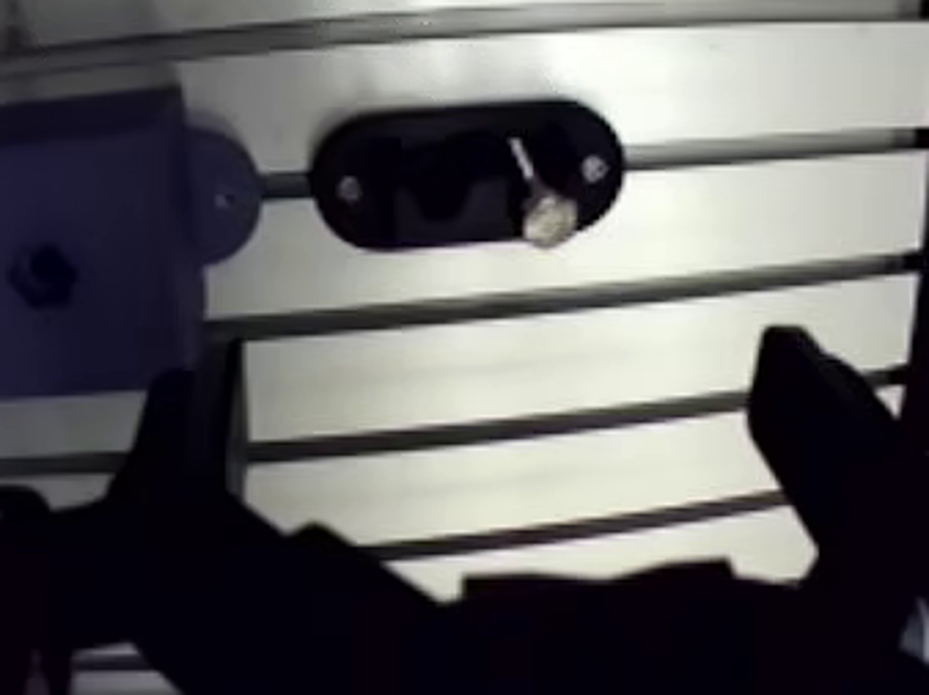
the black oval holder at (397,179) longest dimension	10 centimetres
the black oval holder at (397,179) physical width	5 centimetres
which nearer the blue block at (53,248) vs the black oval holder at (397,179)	the blue block
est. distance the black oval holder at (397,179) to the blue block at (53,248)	11 centimetres
